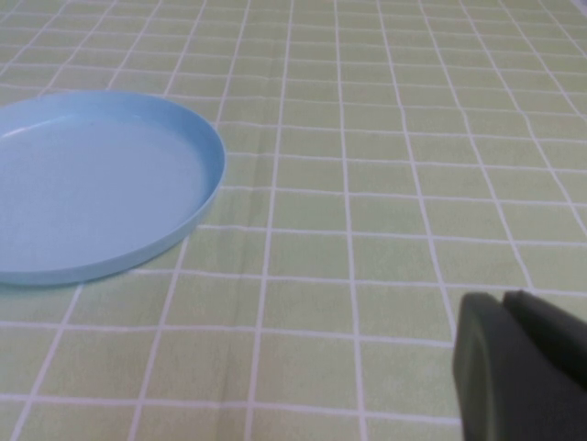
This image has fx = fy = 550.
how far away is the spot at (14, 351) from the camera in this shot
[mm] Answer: 274 mm.
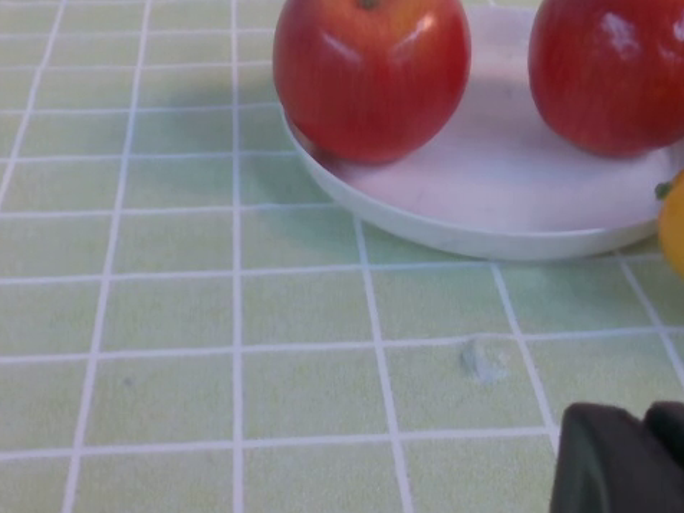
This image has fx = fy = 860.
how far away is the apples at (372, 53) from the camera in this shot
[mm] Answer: 320 mm.
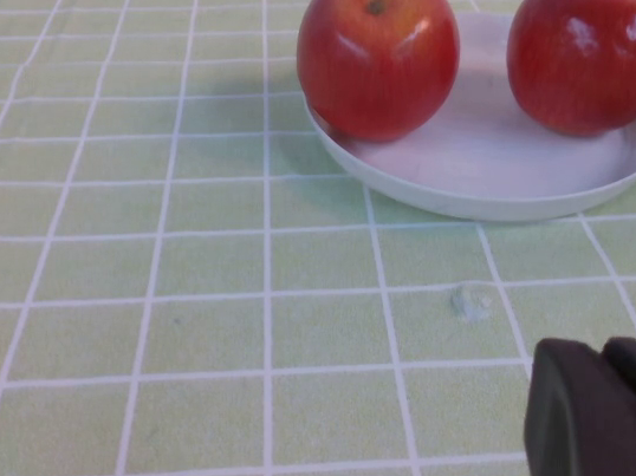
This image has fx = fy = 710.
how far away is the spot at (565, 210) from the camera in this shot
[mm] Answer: 318 mm.
